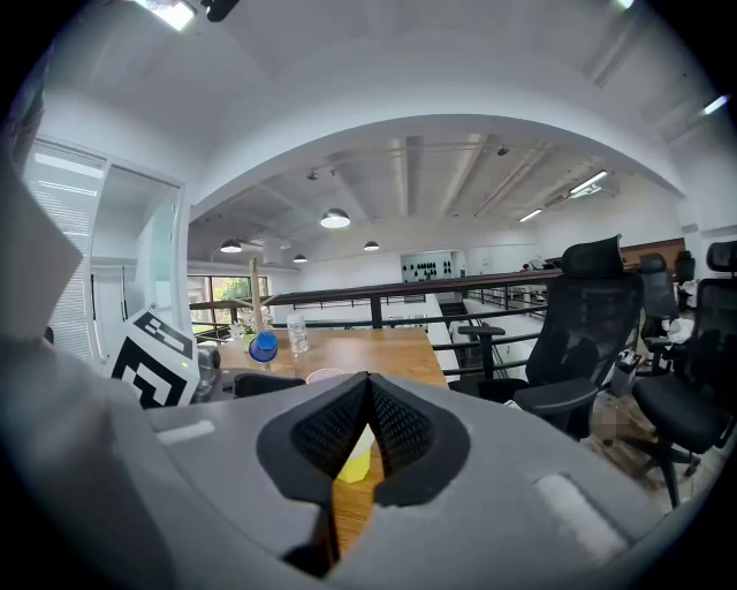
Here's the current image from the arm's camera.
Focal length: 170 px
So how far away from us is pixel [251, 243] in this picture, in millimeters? Pixel [251, 243] sits about 4139 mm away.
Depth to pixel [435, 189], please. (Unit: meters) It's about 4.493 m away.
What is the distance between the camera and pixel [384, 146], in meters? It's roughly 2.786 m from the lens.
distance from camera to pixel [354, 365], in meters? Somewhere near 0.502 m.
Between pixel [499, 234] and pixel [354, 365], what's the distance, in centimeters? Approximately 751.8 cm.
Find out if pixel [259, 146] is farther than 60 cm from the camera Yes.
